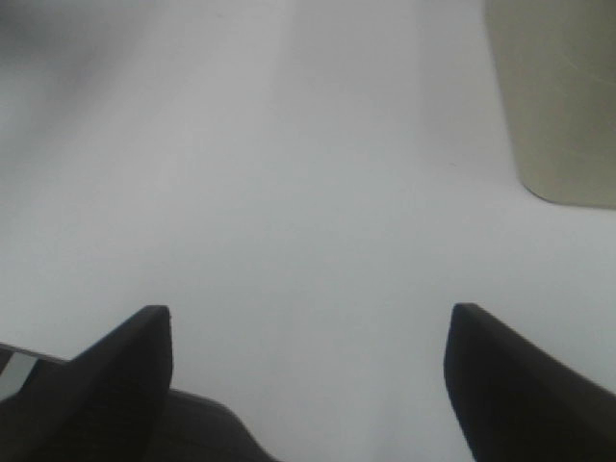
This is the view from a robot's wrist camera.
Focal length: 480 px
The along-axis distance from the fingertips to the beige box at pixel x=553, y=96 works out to 249 millimetres.
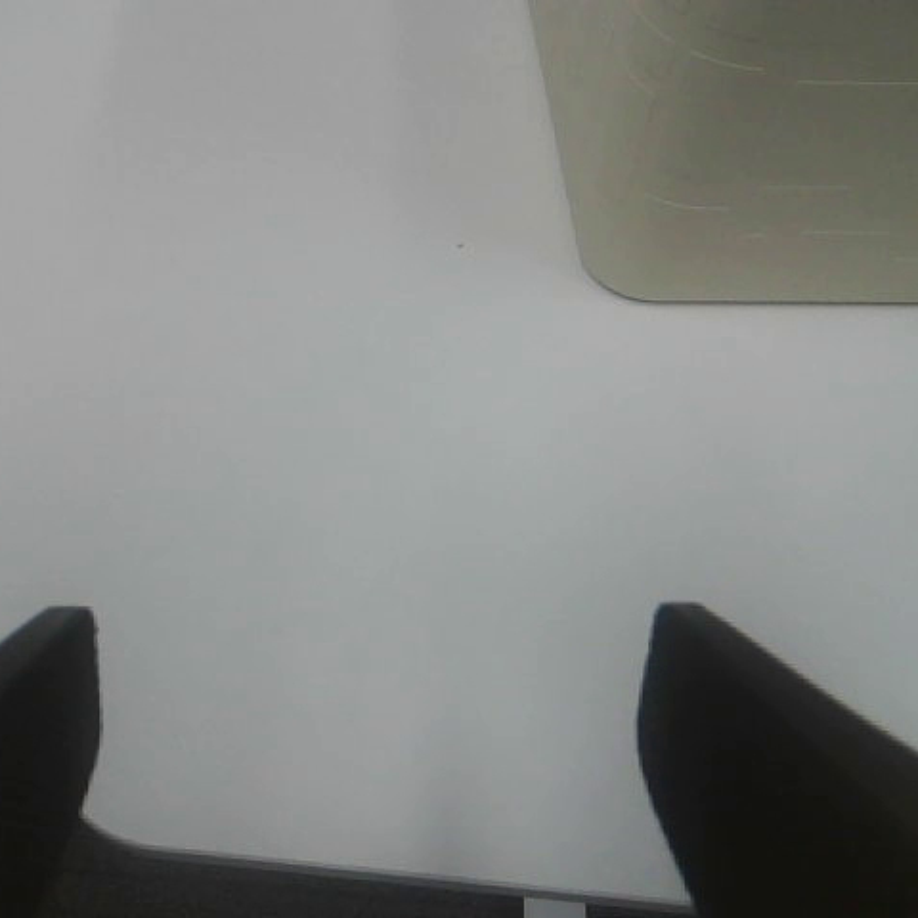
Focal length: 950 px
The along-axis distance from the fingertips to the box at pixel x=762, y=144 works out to 258 millimetres.
